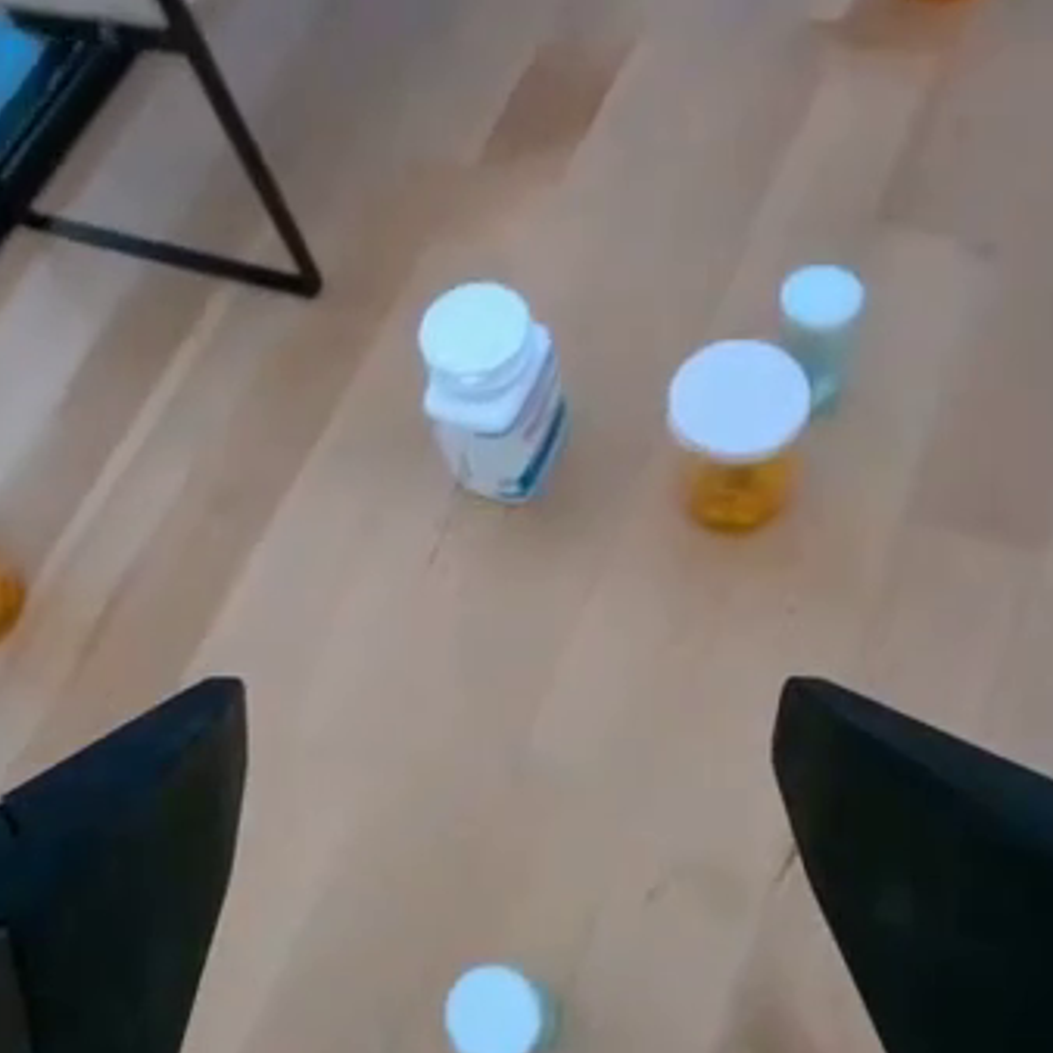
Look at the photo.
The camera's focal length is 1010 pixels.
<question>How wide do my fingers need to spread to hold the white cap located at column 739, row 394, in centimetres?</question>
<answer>4 centimetres</answer>
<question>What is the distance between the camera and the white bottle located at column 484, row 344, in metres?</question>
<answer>0.35 metres</answer>
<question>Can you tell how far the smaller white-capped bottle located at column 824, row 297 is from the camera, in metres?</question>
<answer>0.35 metres</answer>
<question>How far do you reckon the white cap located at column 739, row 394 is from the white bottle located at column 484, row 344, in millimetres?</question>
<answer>87 millimetres</answer>
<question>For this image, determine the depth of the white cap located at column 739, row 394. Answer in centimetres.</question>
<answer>33 centimetres</answer>
